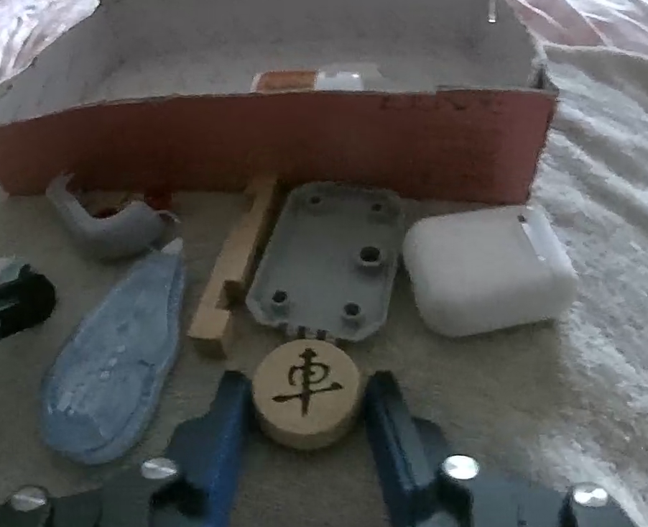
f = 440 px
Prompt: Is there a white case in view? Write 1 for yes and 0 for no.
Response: 1

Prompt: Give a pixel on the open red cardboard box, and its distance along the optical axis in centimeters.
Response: (263, 146), 15.7 cm

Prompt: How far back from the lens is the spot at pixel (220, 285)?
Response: 13.7 cm.

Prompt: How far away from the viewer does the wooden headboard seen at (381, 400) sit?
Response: No wooden headboard in view.

